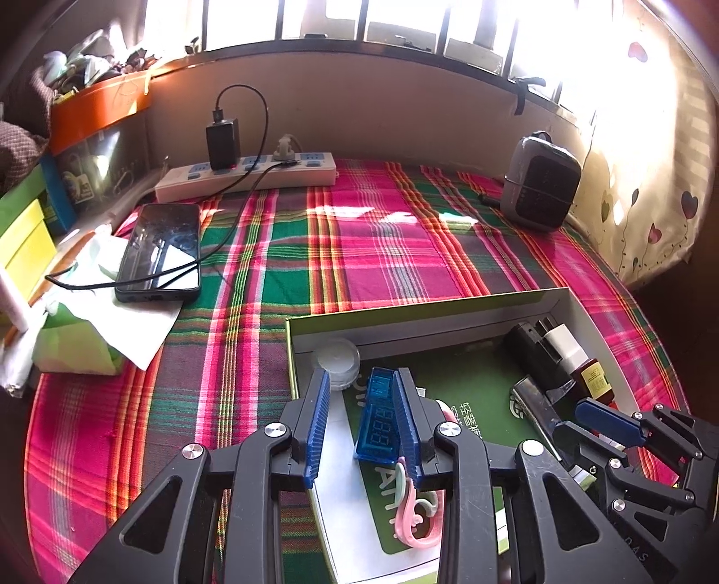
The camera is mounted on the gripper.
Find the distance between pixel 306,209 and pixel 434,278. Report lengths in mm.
I'd say 159 mm.
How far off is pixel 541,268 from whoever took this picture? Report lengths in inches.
10.9 in.
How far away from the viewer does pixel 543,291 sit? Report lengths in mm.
Close to 192 mm.
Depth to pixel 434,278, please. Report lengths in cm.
Looks like 23.6 cm.
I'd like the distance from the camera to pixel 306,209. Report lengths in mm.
The depth is 290 mm.
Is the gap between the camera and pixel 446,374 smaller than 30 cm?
Yes
